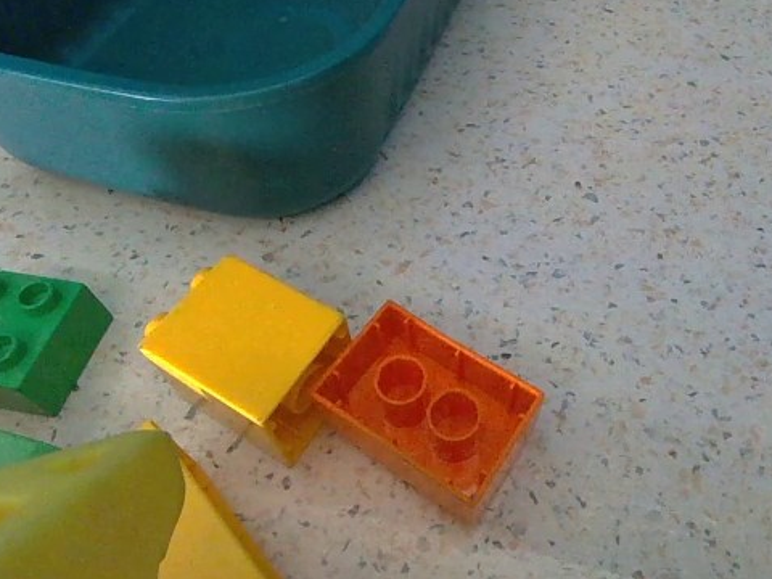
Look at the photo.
<question>What is the distance that the fingertips are from the green lego seen at <32, 330>?
A. 5.4 in
B. 3.1 in</question>
<answer>A</answer>
